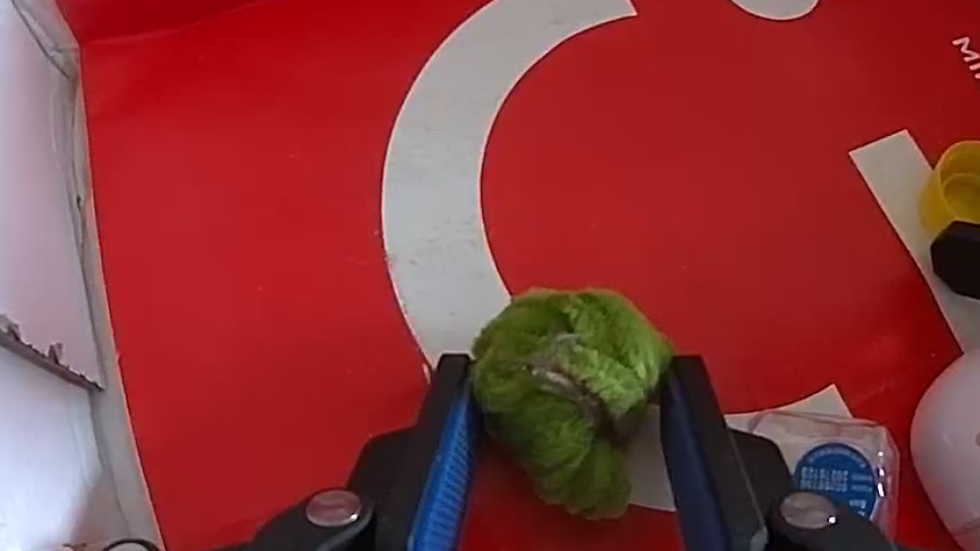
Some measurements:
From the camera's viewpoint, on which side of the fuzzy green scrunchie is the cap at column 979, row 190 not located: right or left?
left
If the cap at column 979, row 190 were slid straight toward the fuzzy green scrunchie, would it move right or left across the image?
left
